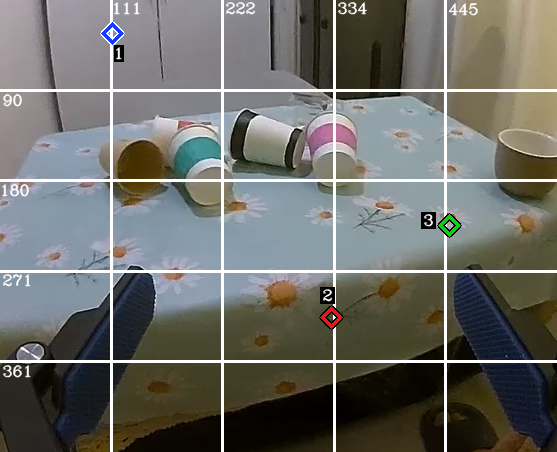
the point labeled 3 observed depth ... 0.4 m
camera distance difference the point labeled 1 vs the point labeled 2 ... 1.1 m
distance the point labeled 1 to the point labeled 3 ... 1.6 m
